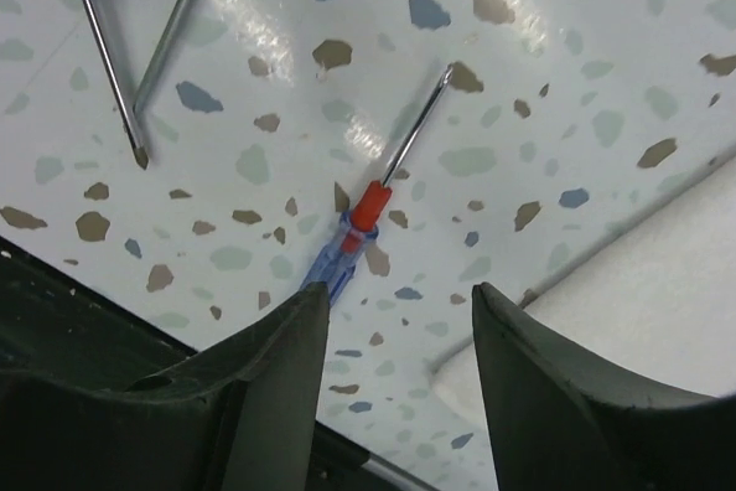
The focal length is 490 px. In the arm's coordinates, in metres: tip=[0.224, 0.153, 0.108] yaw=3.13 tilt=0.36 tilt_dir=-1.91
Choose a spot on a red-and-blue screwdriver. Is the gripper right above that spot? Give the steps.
Red-and-blue screwdriver: at (369, 203)
Where the gripper would land: (375, 163)
Error right in the picture ≈ -0.004 m
Error up in the picture ≈ -0.016 m
Picture right, in the arm's axes = (cos(yaw), sin(yaw)) = (cos(3.13), sin(3.13)) = (-1.000, 0.012)
Picture up, in the arm's axes = (-sin(yaw), cos(yaw)) = (-0.012, -1.000)
Move = error right · picture right + error up · picture up = -0.004 · (-1.000, 0.012) + (-0.016) · (-0.012, -1.000) = (0.004, 0.016) m
New position = tip + move = (0.224, 0.153) + (0.004, 0.016) = (0.228, 0.169) m
Distance to move = √(0.004² + 0.016²) = 0.016 m
Lined up (within 0.02 m)? 0.016 < 0.02, so yes
